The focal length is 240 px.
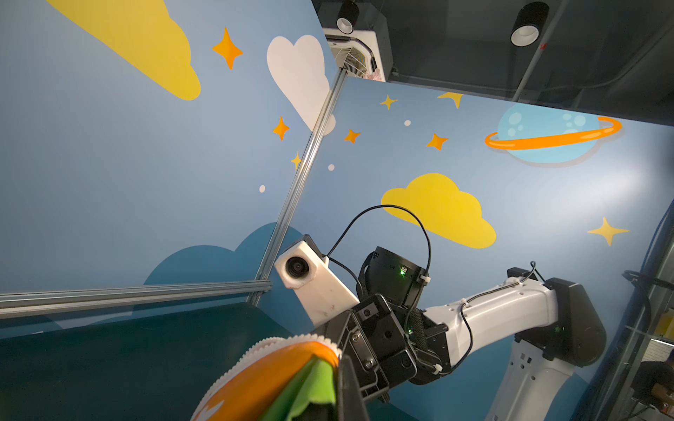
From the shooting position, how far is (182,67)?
0.462m

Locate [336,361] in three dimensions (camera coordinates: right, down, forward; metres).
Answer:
(0.002, 0.043, 0.084)

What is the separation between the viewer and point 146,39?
40.4 centimetres

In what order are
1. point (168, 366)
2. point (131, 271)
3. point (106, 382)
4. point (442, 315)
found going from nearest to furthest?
1. point (442, 315)
2. point (106, 382)
3. point (168, 366)
4. point (131, 271)

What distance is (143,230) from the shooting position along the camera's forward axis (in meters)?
0.507

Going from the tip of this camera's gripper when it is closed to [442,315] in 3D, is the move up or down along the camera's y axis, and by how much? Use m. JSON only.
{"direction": "down", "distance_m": 0.048}

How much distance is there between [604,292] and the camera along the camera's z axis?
1.907 feet

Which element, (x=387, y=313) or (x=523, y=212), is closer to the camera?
(x=387, y=313)

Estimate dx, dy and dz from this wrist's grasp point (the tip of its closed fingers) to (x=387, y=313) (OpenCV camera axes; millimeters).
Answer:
(49, 15, 112)

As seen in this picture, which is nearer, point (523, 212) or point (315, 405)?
point (315, 405)

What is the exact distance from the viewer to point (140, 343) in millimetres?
497

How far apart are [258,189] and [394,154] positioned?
467mm

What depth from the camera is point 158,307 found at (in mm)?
603

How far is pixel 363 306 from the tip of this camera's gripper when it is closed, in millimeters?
122

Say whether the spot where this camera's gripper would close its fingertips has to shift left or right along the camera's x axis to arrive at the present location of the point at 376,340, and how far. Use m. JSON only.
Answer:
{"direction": "right", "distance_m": 0.038}

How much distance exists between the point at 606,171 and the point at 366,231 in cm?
62.9

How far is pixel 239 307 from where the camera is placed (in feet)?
2.724

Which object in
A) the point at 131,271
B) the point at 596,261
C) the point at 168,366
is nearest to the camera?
the point at 168,366

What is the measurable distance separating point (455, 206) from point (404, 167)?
0.198 m

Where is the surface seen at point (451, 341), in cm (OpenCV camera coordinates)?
(14.1, 12.0, 27.9)

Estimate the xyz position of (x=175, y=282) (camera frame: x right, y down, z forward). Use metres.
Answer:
(-0.408, 0.120, 0.616)

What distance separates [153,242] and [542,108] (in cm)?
105.0

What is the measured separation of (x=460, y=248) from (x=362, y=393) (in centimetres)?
73.0

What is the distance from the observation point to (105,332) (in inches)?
19.18

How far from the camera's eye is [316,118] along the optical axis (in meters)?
0.866

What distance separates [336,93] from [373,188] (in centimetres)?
37.3

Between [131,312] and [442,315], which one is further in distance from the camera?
[131,312]
